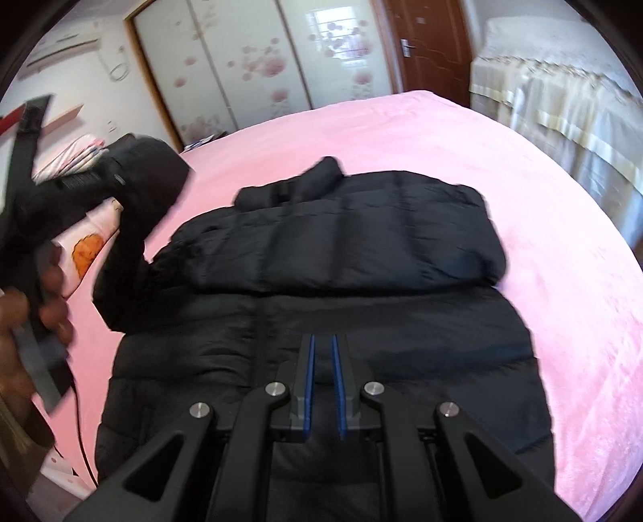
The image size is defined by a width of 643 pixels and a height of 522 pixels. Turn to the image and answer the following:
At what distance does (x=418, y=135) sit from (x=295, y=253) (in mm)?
544

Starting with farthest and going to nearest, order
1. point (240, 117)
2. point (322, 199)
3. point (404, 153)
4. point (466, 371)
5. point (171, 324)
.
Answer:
point (240, 117)
point (404, 153)
point (322, 199)
point (171, 324)
point (466, 371)

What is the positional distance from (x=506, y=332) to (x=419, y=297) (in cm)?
8.5

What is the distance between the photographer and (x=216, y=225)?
36.0 centimetres

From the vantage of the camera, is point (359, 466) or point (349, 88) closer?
point (359, 466)

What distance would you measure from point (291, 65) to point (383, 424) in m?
2.253

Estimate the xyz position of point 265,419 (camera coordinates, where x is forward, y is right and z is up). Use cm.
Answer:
(6.3, -1.7, -4.2)

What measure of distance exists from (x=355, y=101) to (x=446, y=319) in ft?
4.463

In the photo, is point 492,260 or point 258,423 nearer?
point 258,423

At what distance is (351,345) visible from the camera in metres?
0.187

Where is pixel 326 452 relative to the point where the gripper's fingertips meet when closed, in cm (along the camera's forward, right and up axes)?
(1.2, 0.2, -8.8)

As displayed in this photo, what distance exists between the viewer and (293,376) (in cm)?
8.7

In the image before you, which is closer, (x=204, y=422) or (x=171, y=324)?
(x=204, y=422)

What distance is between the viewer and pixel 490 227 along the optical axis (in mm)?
231

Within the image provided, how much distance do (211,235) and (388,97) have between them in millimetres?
1252

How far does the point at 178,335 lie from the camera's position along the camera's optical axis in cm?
23.9

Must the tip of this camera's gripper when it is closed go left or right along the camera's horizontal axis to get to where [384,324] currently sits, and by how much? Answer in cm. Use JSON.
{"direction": "right", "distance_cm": 4.9}

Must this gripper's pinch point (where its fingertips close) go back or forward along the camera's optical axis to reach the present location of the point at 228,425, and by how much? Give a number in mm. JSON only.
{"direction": "back", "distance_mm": 67}

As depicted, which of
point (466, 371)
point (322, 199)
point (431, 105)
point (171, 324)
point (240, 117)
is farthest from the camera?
point (240, 117)

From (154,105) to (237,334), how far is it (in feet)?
8.701

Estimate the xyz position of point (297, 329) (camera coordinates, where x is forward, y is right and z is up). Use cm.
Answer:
(21.2, -2.2, -4.6)

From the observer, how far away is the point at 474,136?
475 millimetres

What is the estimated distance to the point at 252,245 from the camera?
11.17 inches

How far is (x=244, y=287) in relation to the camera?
251 mm

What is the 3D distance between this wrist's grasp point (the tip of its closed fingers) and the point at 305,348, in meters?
0.027

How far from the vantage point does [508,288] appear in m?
0.216

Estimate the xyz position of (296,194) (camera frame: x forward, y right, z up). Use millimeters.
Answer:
(379, -42, 132)
